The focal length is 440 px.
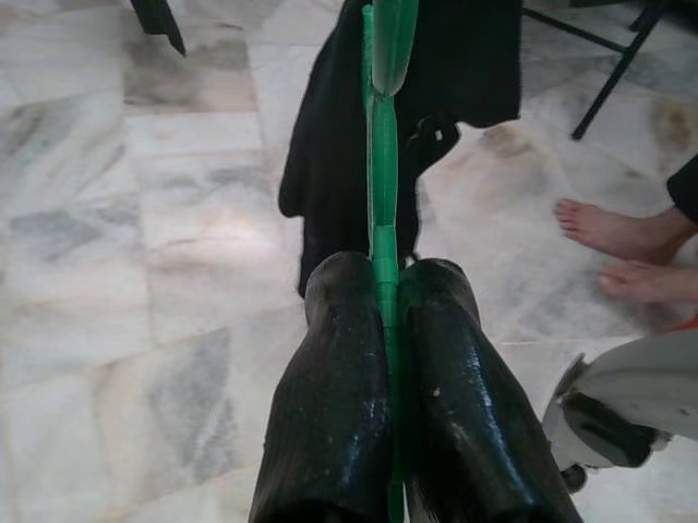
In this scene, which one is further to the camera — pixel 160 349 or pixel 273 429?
pixel 160 349

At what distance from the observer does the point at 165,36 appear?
3.473 ft

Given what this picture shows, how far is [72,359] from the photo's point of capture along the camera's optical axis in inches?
29.90

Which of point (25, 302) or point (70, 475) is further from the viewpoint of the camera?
point (25, 302)

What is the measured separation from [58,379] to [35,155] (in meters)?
0.49

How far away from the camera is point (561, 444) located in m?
0.46

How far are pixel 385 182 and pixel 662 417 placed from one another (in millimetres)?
322

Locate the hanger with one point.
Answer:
[381,142]

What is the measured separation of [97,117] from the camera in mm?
961

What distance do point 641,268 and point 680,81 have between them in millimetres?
553

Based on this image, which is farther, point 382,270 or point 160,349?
point 160,349

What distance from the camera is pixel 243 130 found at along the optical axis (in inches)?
37.52

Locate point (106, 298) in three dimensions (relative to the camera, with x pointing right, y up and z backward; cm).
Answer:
(-44.4, -6.2, -80.6)

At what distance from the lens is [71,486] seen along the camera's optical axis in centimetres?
68.3

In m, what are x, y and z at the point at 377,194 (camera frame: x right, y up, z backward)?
(0.007, 0.016, -0.103)

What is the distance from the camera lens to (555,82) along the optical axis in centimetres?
102.7

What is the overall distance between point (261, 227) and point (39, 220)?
440mm

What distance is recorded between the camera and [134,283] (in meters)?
0.82
